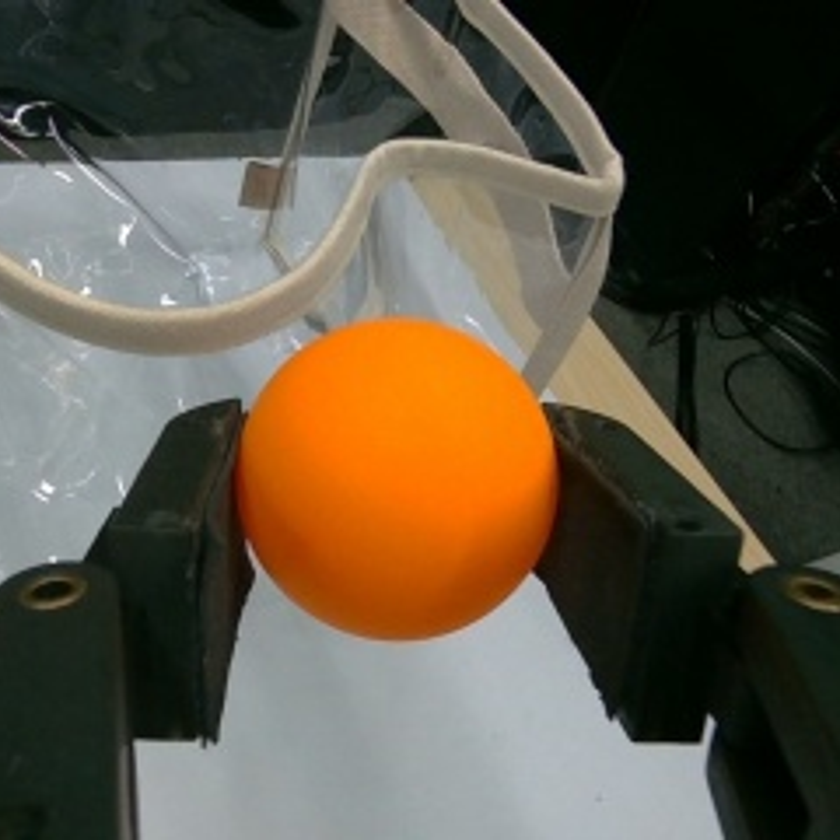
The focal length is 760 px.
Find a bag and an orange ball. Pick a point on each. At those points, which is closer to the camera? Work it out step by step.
Bag: at (113, 190), depth ≈ 41.1 cm
Orange ball: at (397, 446), depth ≈ 8.5 cm
Comparison: 8.5 < 41.1
Closer: orange ball
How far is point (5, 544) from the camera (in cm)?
30.7
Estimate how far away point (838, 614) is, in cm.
6.4
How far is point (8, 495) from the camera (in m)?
0.319
